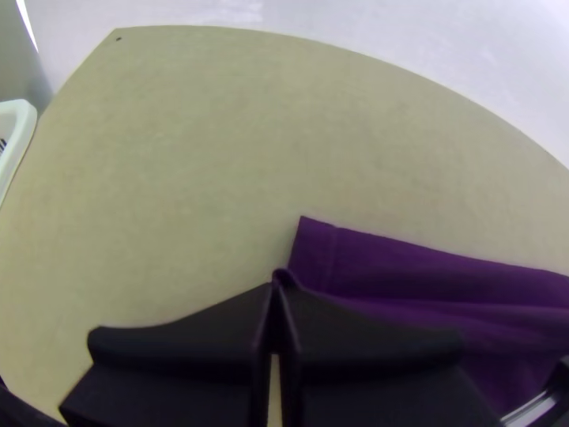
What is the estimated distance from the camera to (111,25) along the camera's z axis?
1.016 ft

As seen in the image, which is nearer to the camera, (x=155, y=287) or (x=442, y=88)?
(x=155, y=287)

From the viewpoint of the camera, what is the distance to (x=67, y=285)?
0.12 metres

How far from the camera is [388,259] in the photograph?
144mm

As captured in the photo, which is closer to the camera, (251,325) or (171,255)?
(251,325)

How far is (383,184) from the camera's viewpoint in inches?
6.66

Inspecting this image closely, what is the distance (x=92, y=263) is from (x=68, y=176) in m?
0.07

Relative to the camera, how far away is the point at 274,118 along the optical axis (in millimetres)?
178

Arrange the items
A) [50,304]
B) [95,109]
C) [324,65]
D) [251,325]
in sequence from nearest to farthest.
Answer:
[251,325] < [50,304] < [95,109] < [324,65]

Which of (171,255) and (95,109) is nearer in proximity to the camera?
(171,255)

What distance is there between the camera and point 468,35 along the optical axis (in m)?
0.25

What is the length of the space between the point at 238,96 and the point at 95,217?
0.418 feet

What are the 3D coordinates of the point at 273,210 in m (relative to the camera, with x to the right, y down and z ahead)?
(-0.006, -0.002, 0.151)

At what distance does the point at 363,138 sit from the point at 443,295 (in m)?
0.12

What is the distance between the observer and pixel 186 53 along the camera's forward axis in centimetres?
20.0

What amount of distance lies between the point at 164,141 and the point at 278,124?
0.08m

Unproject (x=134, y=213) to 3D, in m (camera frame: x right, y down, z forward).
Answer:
(-0.085, -0.001, 0.139)

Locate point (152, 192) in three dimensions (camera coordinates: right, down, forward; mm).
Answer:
(-76, -12, 145)

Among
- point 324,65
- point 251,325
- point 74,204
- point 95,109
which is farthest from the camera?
point 324,65

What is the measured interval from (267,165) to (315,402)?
141 millimetres

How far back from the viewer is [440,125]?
206mm

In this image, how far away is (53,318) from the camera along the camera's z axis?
0.345 ft
